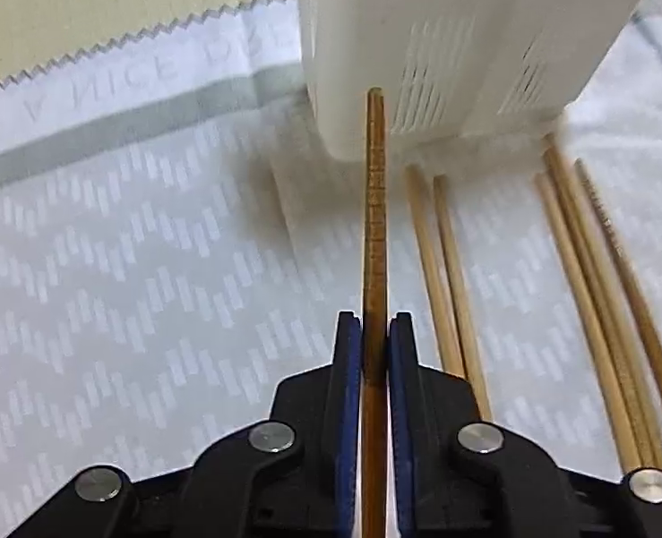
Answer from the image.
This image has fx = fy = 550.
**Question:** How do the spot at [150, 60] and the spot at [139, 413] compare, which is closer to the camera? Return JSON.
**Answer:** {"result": "spot at [139, 413]"}

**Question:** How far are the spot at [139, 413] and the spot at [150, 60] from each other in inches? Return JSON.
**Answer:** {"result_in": 7.4}

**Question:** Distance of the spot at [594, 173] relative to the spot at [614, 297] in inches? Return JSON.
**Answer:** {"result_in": 2.7}

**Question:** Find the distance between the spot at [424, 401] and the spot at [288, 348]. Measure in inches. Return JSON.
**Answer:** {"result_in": 5.7}

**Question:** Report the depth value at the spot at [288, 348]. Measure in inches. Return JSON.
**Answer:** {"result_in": 9.2}

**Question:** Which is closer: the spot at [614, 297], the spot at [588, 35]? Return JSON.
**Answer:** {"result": "spot at [588, 35]"}

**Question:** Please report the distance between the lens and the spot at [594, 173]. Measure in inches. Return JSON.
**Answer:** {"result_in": 10.2}

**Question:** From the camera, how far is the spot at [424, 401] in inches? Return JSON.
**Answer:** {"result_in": 3.7}

